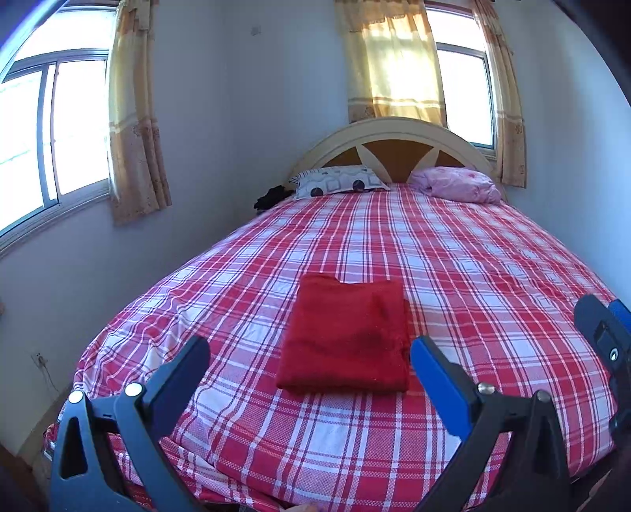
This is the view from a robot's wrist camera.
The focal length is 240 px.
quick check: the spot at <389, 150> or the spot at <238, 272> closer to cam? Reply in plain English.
The spot at <238, 272> is nearer the lens.
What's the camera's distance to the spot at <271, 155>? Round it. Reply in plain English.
193 cm or so.
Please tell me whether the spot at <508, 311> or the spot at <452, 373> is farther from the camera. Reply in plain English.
Probably the spot at <508, 311>.
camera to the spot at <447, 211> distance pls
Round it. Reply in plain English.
About 102 cm.
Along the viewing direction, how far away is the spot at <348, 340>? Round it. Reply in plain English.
Close to 33 cm.
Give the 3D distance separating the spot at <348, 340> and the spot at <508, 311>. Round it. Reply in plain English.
~37 cm
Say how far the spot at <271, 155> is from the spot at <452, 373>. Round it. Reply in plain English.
About 216 cm, straight-line.
